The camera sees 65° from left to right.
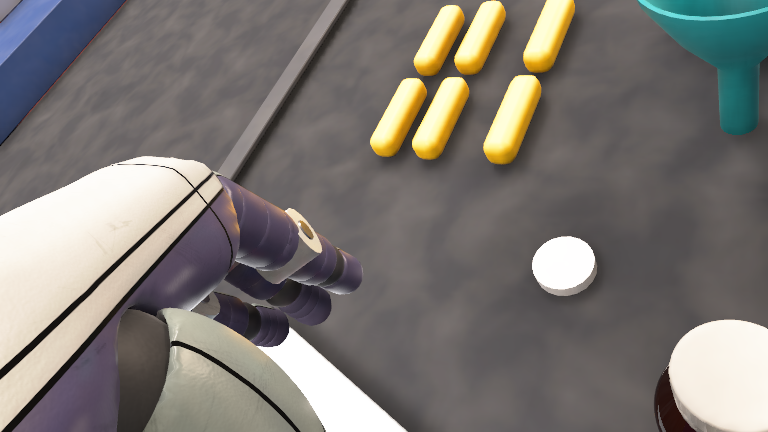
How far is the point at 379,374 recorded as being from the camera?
0.371m

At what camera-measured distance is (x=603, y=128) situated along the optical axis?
0.405 m

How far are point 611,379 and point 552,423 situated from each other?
38 mm

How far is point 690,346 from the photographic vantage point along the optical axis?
17.6 cm

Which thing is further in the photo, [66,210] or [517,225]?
[517,225]

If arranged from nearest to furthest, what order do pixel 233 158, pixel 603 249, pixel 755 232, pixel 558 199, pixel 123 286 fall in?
pixel 123 286 < pixel 755 232 < pixel 603 249 < pixel 558 199 < pixel 233 158

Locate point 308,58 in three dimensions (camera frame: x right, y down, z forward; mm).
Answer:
(-77, -160, 607)

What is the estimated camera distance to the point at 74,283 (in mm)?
73

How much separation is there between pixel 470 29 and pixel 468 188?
15.4 centimetres

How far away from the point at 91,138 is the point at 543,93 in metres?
0.569

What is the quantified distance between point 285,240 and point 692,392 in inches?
4.77

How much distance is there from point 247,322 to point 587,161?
0.916 ft

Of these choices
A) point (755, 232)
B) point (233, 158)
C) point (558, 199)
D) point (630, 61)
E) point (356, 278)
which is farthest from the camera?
point (233, 158)

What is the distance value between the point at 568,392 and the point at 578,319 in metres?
0.042

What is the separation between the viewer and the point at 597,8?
47.7cm

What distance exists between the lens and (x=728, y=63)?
11.97 inches

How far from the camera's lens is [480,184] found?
0.424 m

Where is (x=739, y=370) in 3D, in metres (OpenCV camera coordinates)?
(0.099, 0.043, 0.166)

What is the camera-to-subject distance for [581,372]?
1.042 ft

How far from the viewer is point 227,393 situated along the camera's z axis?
0.079m

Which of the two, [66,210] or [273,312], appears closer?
[66,210]

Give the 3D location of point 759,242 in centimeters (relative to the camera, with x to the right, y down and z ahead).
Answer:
(19.8, 1.4, 31.6)

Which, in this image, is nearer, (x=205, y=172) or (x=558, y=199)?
(x=205, y=172)
